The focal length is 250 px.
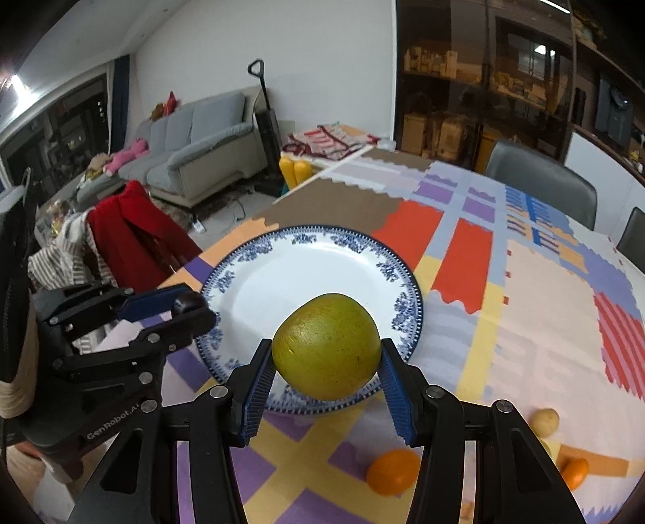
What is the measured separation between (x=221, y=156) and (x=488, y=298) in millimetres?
1891

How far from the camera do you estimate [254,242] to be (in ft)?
0.94

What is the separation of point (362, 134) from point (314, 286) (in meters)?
1.42

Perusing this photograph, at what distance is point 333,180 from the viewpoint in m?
0.43

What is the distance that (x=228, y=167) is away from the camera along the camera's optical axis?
5.555 feet

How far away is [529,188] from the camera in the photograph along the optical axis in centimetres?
44.0

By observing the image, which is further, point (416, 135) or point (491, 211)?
point (416, 135)

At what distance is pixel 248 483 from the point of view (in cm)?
12.8

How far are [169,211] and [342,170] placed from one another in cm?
204.9

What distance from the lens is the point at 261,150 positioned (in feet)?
6.15

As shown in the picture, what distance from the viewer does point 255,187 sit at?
1.97m

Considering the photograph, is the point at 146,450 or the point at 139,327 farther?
the point at 139,327

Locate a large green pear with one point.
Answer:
(327, 345)

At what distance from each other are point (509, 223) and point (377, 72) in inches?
54.16

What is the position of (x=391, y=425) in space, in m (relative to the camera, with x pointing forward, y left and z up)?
(0.158, -0.048, -0.110)

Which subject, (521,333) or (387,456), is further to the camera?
(521,333)

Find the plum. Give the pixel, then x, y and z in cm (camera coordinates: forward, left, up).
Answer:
[186,302], at (14.8, 9.4, -1.7)

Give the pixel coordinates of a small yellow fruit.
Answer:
(544, 421)

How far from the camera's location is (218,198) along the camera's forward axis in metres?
1.94

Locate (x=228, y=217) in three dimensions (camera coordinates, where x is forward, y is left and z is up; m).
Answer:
(1.721, 0.733, 0.453)
